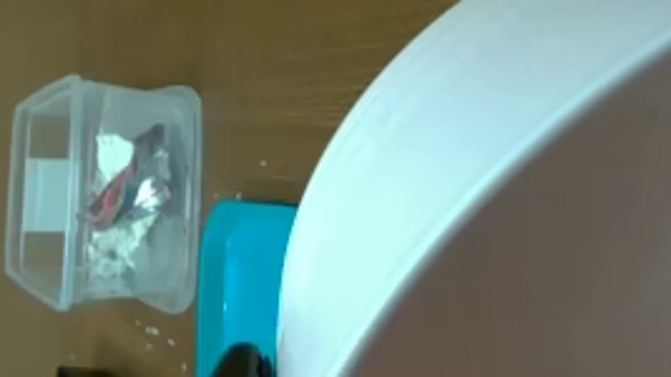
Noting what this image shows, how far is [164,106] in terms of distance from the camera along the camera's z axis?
676 millimetres

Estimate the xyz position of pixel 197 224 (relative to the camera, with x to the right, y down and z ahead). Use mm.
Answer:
(-114, 29, 664)

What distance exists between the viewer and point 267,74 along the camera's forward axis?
0.561 m

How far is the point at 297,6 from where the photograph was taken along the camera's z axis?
0.521 meters

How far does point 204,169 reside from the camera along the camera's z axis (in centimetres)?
65.8

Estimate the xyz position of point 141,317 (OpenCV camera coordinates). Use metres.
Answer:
(-0.188, 0.123, 0.792)

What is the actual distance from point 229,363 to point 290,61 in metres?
0.452

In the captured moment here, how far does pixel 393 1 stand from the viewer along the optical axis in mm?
427

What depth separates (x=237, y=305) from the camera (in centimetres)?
58.4

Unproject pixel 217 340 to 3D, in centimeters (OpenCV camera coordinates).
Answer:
(-8.8, 11.0, 61.0)

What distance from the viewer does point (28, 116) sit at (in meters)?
0.871

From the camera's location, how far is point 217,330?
2.002 ft

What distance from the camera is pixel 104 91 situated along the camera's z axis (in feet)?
2.094
